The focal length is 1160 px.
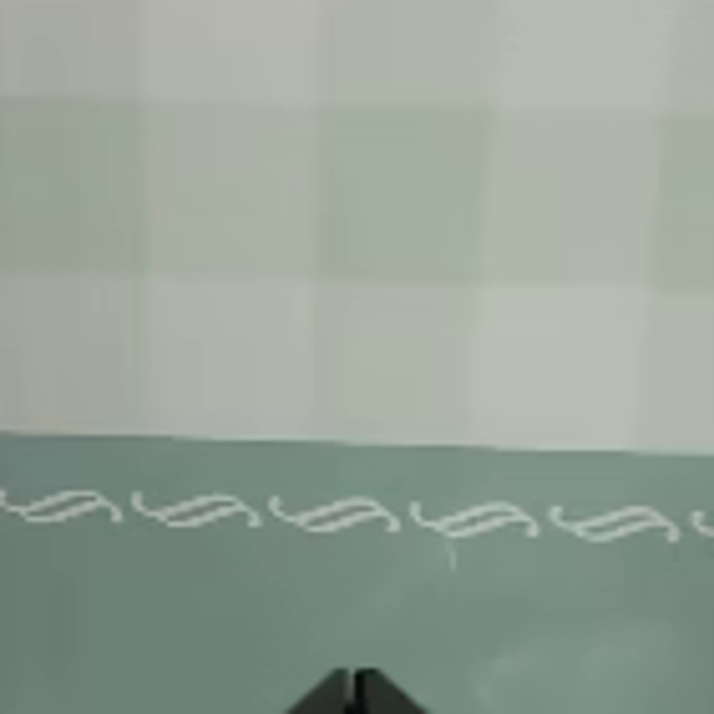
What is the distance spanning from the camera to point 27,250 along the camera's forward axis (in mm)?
289

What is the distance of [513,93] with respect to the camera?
283 mm

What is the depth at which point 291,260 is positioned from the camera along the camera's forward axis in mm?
290

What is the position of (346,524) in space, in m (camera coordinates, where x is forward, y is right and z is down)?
(0.304, -0.003, 0.044)

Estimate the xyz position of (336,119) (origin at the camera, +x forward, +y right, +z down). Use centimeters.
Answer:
(28.3, -0.5, -5.6)

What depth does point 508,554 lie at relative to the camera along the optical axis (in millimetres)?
306

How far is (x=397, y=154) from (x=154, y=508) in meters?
0.110

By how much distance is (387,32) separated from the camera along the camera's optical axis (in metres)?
0.280

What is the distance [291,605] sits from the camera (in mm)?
309

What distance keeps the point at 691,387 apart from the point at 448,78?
98mm

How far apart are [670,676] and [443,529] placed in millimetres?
77

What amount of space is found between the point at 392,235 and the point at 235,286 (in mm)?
41

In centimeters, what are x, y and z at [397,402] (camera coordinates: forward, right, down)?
(29.8, 1.0, 1.2)

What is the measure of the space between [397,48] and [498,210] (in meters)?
0.045

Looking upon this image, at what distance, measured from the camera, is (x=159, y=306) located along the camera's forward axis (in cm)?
29.3

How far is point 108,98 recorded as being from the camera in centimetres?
28.2

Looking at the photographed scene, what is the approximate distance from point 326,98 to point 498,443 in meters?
0.096

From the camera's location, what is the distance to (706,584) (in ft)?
1.010
